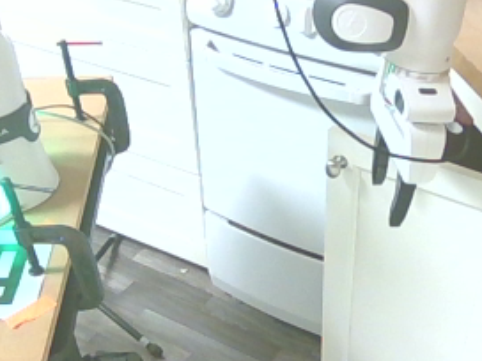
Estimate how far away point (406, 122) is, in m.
0.823
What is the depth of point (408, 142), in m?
0.823
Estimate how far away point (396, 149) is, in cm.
88.5
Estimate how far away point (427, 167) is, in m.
0.840
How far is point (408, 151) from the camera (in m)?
0.827
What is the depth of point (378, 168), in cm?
100.1
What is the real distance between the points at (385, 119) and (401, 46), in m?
0.139
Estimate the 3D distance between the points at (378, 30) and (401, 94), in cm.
8.1
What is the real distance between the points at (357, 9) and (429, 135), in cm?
16.8
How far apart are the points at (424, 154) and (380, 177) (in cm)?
18.7
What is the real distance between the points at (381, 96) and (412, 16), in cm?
17.3
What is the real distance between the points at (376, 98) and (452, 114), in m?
0.178
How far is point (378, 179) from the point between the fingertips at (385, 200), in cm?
4.1
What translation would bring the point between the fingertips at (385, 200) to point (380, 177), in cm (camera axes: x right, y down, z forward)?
-0.6, -3.4, 2.4
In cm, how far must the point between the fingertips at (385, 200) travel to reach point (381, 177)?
4.2
